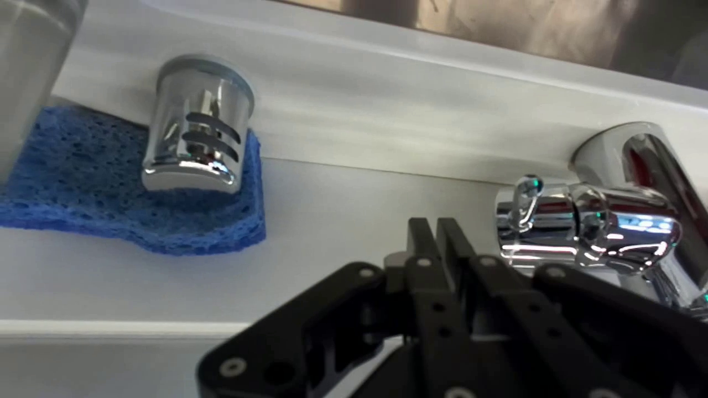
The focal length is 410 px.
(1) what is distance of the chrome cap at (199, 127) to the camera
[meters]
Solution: The chrome cap at (199, 127) sits about 0.166 meters away.
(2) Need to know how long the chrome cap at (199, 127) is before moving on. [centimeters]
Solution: It measures roughly 5.9 centimeters.
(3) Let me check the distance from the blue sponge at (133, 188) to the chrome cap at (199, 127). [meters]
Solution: It comes to 0.050 meters.
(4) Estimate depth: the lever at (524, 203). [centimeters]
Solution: Its depth is about 20.4 centimeters.
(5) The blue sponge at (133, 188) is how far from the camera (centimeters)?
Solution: 18.7 centimeters from the camera.
